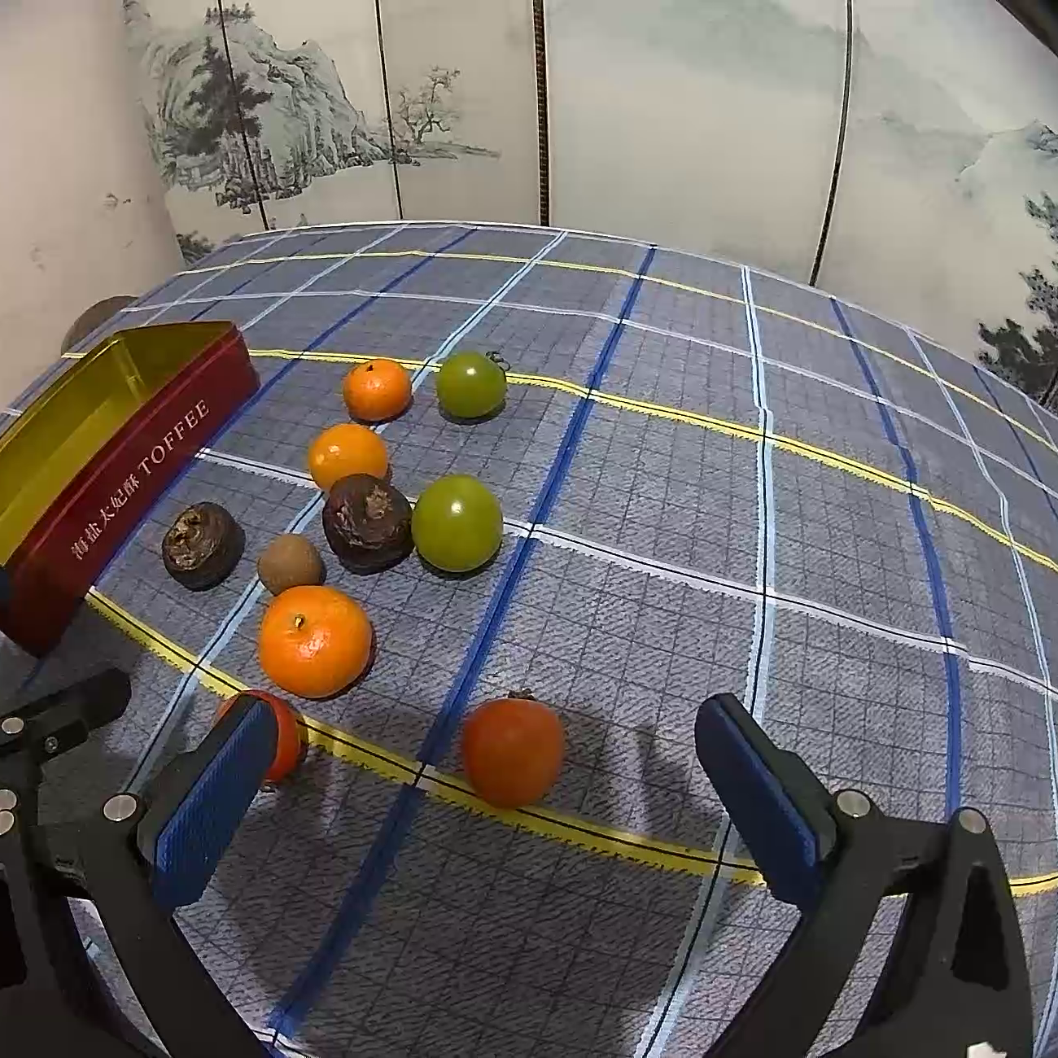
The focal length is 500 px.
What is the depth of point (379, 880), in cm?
12.9
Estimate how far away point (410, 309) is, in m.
0.361
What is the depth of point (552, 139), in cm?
63.8
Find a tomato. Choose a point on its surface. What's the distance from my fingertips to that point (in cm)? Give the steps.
Where the fingertips would meet: pixel (490, 690), depth ≈ 12.9 cm
Tomato: pixel (456, 526), depth ≈ 18.0 cm
Ahead = object depth - fingertip depth = 18.0 - 12.9 = 5.1 cm
Right of the fingertips ≈ -1.2 cm
Down from the fingertips ≈ -4.6 cm
Straight-line distance = √(ahead² + right² + down²) = √(5.1² + (-1.2)² + (-4.6)²) = 7.0 cm
